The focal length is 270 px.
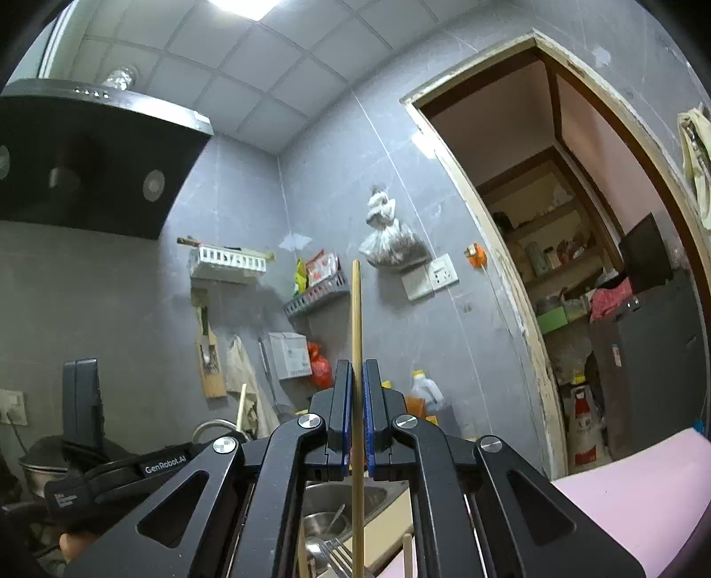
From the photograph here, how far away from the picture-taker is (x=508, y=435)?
606mm

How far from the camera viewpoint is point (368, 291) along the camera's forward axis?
37.23 inches

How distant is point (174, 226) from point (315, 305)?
60.4 centimetres

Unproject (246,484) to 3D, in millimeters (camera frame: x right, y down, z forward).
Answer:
(-31, 54, 61)

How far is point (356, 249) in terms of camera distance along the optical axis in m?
0.992

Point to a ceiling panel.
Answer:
[249, 6]

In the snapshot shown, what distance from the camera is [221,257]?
77.2 cm

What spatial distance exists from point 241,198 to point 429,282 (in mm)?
876

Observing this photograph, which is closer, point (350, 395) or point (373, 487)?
point (350, 395)

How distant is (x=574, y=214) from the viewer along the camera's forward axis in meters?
1.451

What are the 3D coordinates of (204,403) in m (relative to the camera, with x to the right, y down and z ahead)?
(-0.425, 0.307, 0.657)

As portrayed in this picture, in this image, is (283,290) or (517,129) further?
(517,129)

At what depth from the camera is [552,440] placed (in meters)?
0.527

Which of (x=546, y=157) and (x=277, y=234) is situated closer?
(x=277, y=234)

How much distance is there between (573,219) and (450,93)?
54.55 inches

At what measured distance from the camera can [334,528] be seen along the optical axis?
0.534 m

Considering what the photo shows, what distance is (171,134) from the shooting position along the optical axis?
16.33 inches

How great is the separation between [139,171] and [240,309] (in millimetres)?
569
